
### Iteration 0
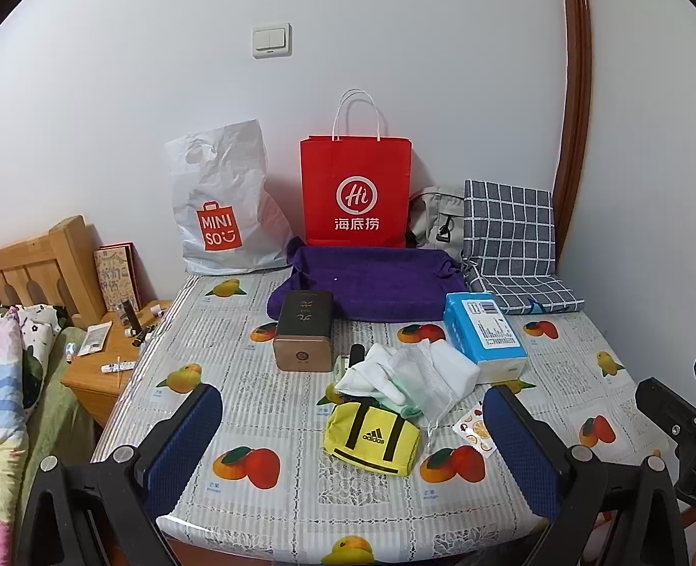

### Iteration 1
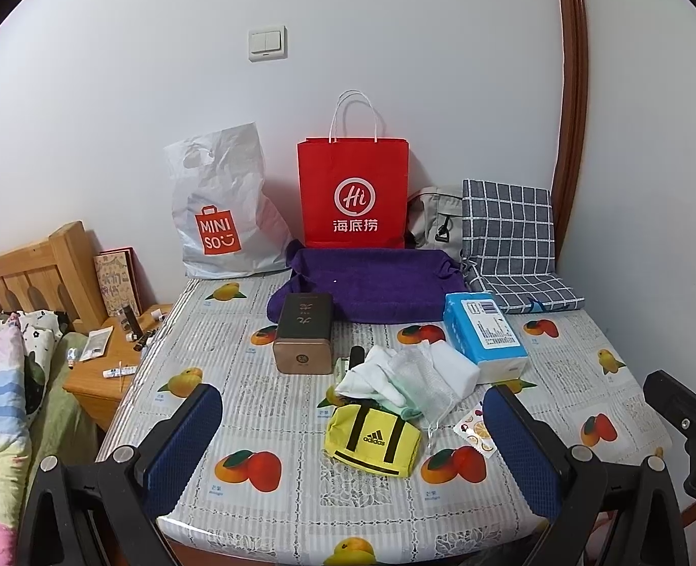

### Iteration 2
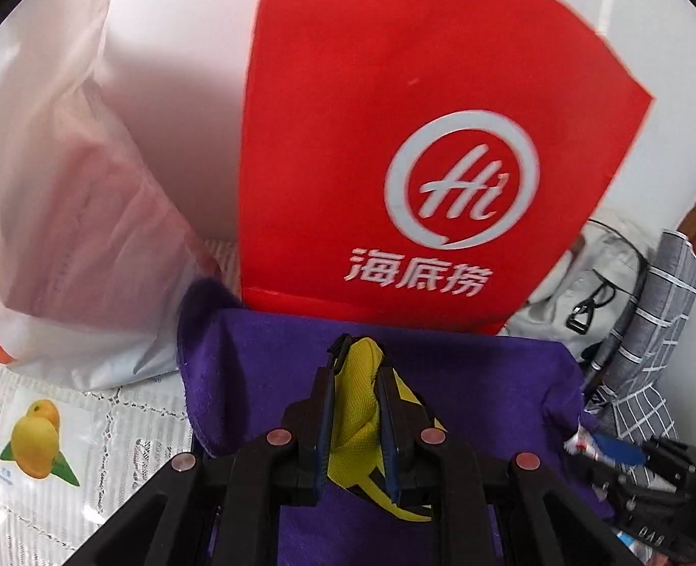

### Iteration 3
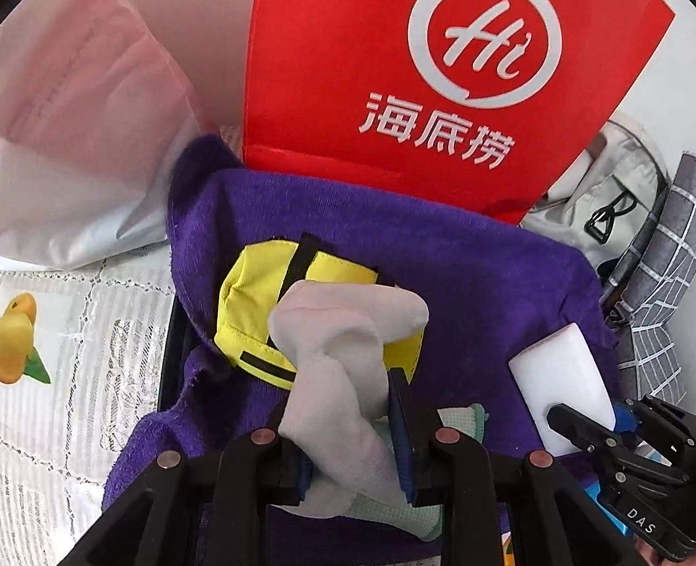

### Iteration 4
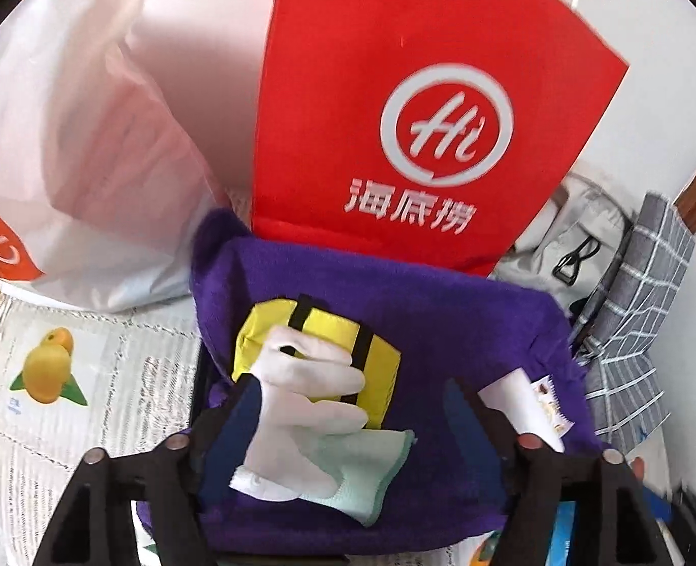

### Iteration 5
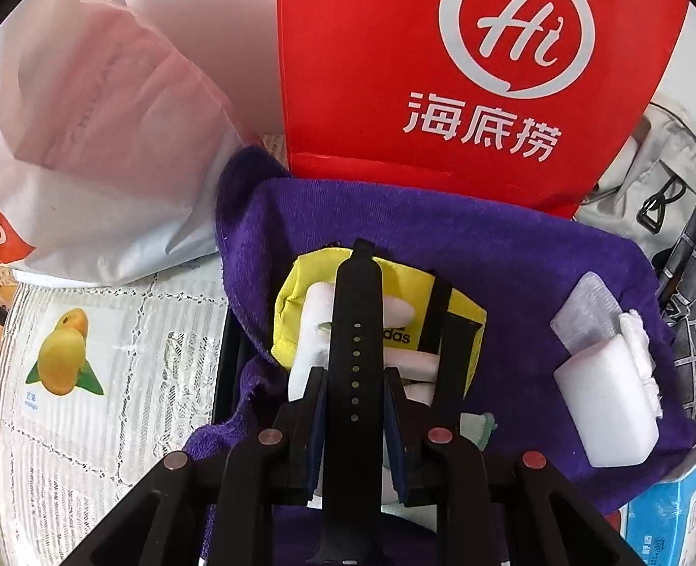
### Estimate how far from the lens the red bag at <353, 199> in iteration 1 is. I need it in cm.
64.5 centimetres.

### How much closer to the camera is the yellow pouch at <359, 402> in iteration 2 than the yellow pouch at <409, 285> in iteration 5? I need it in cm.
5.8 centimetres.

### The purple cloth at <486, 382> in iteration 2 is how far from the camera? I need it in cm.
24.8 centimetres.

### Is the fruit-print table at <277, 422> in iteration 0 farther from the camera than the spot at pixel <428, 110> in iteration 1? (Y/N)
N.

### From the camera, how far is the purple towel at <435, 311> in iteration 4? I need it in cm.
27.0 centimetres.

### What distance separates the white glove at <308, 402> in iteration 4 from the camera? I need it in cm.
15.1 centimetres.

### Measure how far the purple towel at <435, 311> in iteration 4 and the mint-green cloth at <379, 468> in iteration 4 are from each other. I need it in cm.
14.9 centimetres.

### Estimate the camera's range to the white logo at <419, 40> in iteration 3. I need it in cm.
11.3 centimetres.

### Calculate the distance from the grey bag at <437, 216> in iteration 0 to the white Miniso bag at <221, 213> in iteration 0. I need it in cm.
46.7 centimetres.

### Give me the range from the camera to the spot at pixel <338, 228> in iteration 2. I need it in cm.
16.6 centimetres.

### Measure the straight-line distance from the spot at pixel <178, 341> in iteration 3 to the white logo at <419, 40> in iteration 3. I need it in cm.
18.0 centimetres.

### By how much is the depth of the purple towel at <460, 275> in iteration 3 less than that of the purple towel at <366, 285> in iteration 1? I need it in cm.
41.1 centimetres.

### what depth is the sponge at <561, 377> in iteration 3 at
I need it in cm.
15.4 centimetres.

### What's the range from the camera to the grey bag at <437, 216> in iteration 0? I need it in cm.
68.9 centimetres.

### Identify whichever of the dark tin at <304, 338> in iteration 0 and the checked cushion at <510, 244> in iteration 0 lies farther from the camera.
The checked cushion.

